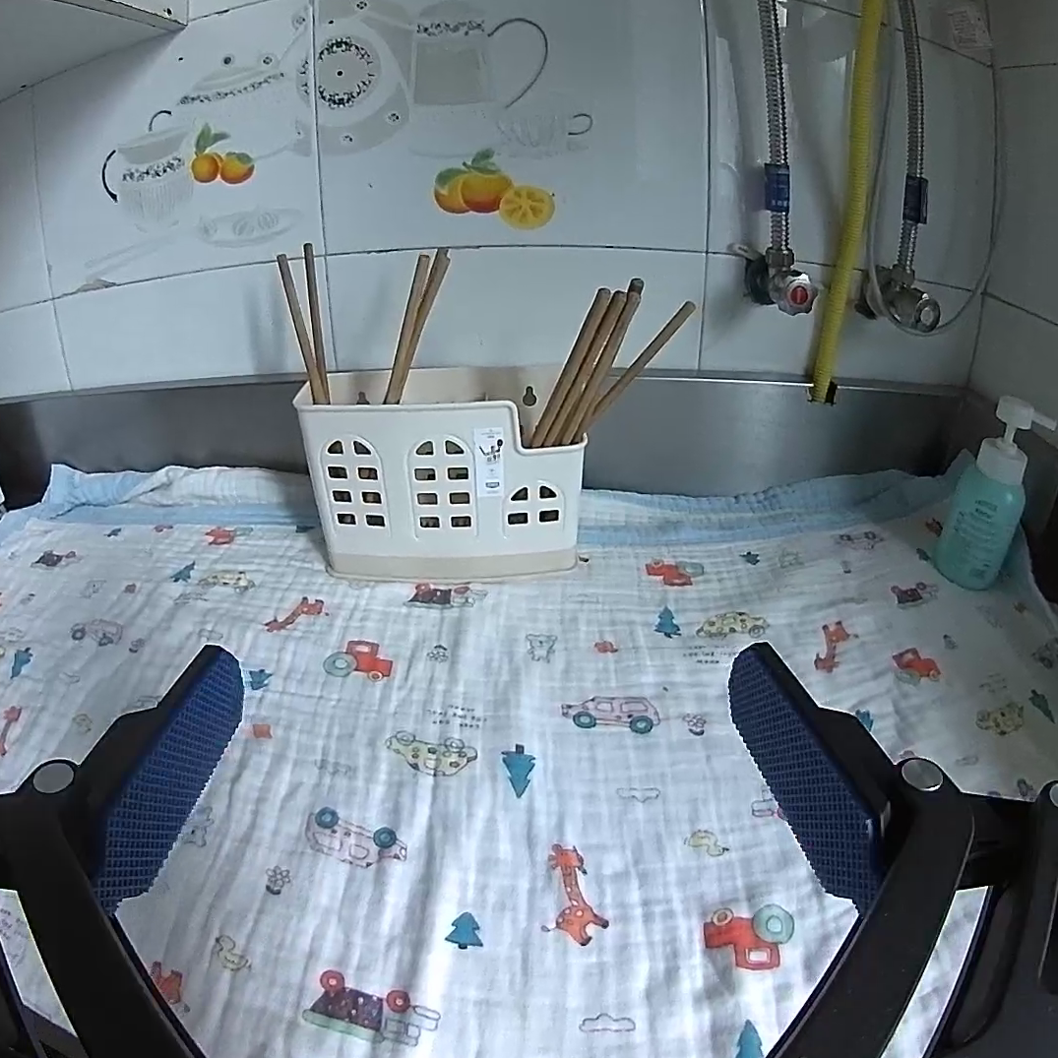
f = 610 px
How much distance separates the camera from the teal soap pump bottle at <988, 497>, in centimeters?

35.8 cm

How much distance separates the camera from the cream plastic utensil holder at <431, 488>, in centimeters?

40.8 cm

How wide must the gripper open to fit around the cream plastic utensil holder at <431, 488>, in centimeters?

18.8 cm

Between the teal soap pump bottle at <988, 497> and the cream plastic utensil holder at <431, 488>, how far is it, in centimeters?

44.1 cm

